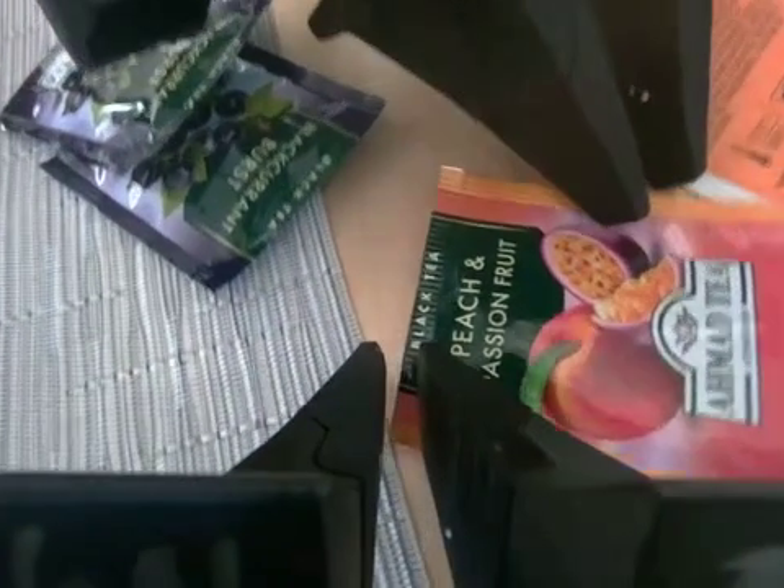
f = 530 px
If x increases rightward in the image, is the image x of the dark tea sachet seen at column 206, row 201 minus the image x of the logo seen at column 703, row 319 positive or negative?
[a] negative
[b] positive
a
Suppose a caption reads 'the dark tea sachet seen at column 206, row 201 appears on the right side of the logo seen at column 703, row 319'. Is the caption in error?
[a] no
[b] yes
b
